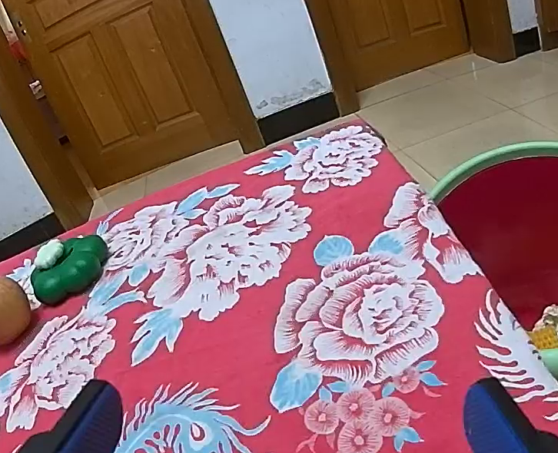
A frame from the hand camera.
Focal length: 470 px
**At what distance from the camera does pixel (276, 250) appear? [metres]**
0.390 metres

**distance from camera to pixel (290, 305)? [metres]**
0.329 metres

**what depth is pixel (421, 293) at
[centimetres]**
29.5 centimetres

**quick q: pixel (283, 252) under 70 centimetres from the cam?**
yes

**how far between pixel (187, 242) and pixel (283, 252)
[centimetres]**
11.1 centimetres

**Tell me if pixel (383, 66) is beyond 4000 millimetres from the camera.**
no

